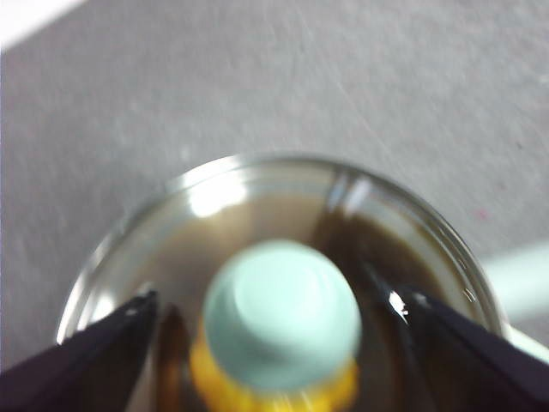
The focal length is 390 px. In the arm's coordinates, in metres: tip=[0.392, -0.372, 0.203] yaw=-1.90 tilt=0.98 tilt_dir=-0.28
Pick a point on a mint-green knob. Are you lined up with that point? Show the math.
Mint-green knob: at (281, 313)
Going straight down, the gripper lands at: (284, 300)
Offset right in the image ~ 0.001 m
Offset up in the image ~ -0.011 m
Image right, in the arm's axes = (cos(yaw), sin(yaw)) = (cos(-1.90), sin(-1.90)) = (-0.323, -0.946)
Image up, in the arm's axes = (-sin(yaw), cos(yaw)) = (0.946, -0.323)
Move = offset right * image right + offset up * image up = 0.001 * (-0.323, -0.946) + (-0.011) * (0.946, -0.323) = (-0.011, 0.003) m
Goal = tip + move = (0.392, -0.372) + (-0.011, 0.003) = (0.381, -0.369) m
Distance to move = sqrt((-0.011)**2 + 0.003**2) = 0.011 m
Lined up (within 0.02 m)? 0.011 < 0.02, so yes
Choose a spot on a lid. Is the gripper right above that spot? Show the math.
Lid: at (256, 205)
Going straight down, the gripper lands at: (284, 300)
Offset right in the image ~ -0.015 m
Offset up in the image ~ 0.059 m
Image right, in the arm's axes = (cos(yaw), sin(yaw)) = (cos(-1.90), sin(-1.90)) = (-0.323, -0.946)
Image up, in the arm's axes = (-sin(yaw), cos(yaw)) = (0.946, -0.323)
Move = offset right * image right + offset up * image up = -0.015 * (-0.323, -0.946) + 0.059 * (0.946, -0.323) = (0.061, -0.005) m
Goal = tip + move = (0.392, -0.372) + (0.061, -0.005) = (0.453, -0.377) m
Distance to move = sqrt(0.061**2 + (-0.005)**2) = 0.061 m
Lined up (within 0.02 m)? 0.061 >= 0.02, so no
